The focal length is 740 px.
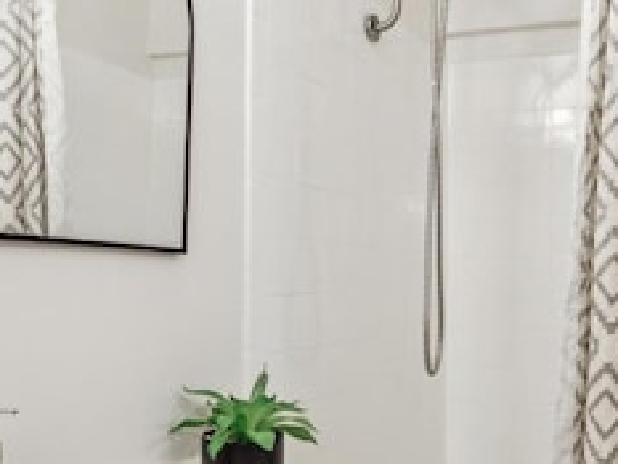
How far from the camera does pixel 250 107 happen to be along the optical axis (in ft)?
4.91

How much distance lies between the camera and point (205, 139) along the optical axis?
1.38 metres

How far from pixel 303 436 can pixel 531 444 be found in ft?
3.90

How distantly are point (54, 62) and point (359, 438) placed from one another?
3.55ft

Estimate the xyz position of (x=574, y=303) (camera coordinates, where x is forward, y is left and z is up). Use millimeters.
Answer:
(1307, -493, -131)

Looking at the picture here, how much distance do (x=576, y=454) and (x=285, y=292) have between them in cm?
66

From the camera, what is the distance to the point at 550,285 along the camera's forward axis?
2160 millimetres

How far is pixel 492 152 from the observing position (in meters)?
2.30

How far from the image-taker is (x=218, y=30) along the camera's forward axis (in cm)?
142

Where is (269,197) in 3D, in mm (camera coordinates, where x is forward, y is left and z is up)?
(1524, 64, 62)

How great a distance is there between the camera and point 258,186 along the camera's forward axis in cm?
150

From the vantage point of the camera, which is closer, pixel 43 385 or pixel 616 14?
pixel 43 385

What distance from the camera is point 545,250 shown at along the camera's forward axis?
85.9 inches

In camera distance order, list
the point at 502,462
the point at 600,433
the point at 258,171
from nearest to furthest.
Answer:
the point at 600,433, the point at 258,171, the point at 502,462

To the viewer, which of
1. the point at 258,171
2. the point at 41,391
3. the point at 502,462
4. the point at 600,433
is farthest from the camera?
the point at 502,462

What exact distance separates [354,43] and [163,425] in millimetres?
1051

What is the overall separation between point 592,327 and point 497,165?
42.7 inches

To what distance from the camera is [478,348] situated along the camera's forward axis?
7.42ft

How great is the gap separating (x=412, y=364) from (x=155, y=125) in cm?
110

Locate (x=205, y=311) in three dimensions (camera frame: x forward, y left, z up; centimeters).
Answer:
(135, 17, -14)

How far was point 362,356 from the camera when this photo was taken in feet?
5.97

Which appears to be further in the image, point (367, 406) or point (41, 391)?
point (367, 406)
